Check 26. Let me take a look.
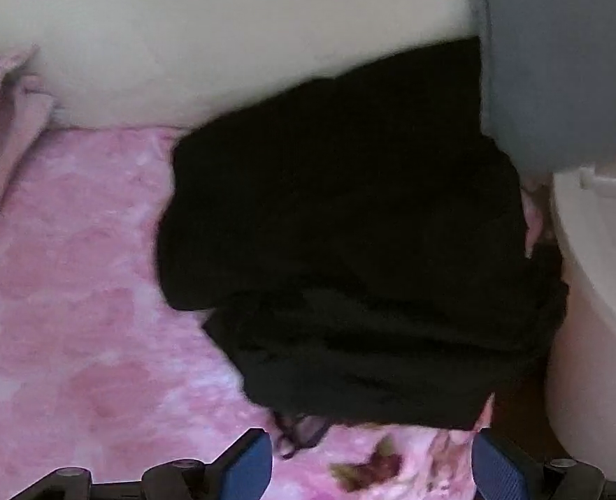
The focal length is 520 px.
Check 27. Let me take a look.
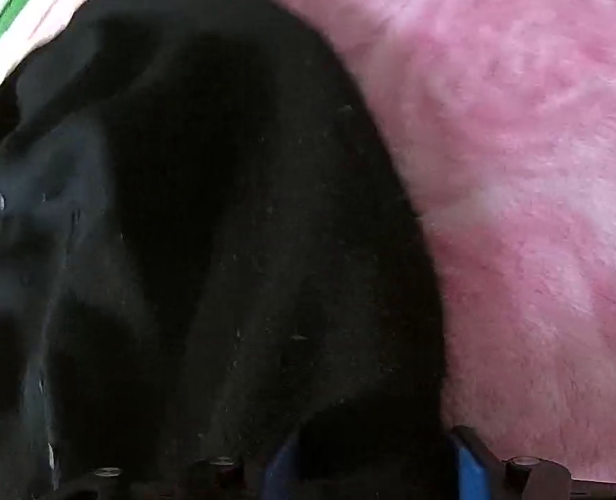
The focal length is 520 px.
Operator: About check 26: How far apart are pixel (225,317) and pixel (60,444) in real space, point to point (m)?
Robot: 0.233 m
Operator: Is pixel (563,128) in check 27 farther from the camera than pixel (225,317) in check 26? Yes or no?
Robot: No
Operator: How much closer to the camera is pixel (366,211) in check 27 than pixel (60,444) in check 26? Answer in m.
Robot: 0.336 m
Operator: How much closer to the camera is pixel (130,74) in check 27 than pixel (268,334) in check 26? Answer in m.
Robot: 0.220 m
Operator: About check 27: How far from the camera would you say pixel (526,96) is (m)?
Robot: 0.140 m
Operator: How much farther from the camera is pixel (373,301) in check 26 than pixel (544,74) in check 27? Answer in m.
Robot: 0.280 m
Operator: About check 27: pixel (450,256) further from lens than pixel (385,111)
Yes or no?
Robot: No
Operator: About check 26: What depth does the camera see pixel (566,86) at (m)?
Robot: 0.455 m
